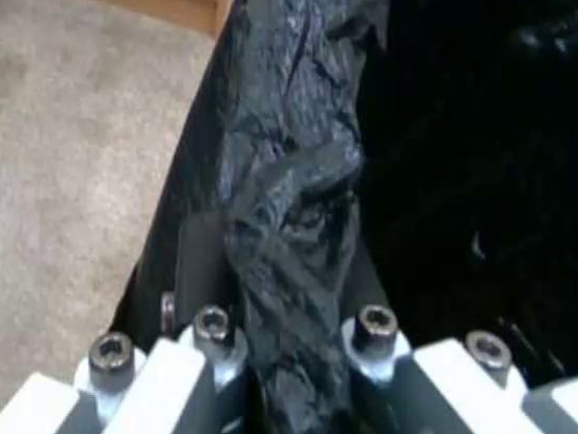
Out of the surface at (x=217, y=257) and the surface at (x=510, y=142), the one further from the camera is the surface at (x=510, y=142).
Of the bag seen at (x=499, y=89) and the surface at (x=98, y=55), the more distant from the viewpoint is the surface at (x=98, y=55).
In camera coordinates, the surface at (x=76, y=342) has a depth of 48.0 centimeters.
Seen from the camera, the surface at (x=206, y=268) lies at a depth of 10.0 centimeters.
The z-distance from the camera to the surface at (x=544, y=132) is 22.0 centimeters.
